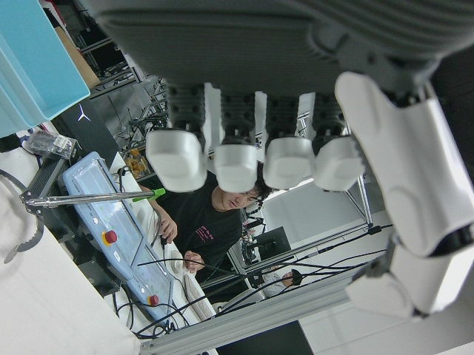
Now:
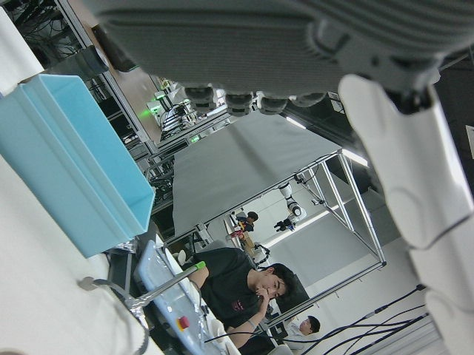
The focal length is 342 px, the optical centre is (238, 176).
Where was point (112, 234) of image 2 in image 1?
[9, 120]
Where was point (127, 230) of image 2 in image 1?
[24, 114]
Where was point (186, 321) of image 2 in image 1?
[113, 235]
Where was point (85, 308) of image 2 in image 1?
out of view
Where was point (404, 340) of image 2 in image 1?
[340, 284]
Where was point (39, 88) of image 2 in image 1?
out of view
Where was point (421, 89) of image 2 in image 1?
on the gripper
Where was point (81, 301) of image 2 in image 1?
out of view
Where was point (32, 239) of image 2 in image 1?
out of view
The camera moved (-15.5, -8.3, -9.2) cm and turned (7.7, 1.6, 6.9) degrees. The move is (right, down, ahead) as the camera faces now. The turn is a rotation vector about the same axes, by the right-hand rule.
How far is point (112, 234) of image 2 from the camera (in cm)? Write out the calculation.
Match in image 1: (9, 120)
Lens distortion: small
With the camera's turn undone = (9, 120) rotated by (-7.7, -1.6, -6.9) degrees = (-6, 194)
Shift in x = -6 - 112 = -118 px
Pixels from centre = -6 - 238 = -244 px
Depth = (focal length × move right - pixels from centre × move ahead) / shift = (342 × (-15.5) - (-244) × (-9.2)) / (-118) = (-5301 - 2244.8) / (-118) = -7545.8 / (-118) = 63.9 cm
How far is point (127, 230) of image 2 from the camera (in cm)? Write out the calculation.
Match in image 1: (24, 114)
Lens distortion: small
With the camera's turn undone = (24, 114) rotated by (-7.7, -1.6, -6.9) degrees = (10, 187)
Shift in x = 10 - 127 = -117 px
Pixels from centre = 10 - 238 = -228 px
Depth = (focal length × move right - pixels from centre × move ahead) / shift = (342 × (-15.5) - (-228) × (-9.2)) / (-117) = (-5301 - 2097.6) / (-117) = -7398.6 / (-117) = 63.2 cm
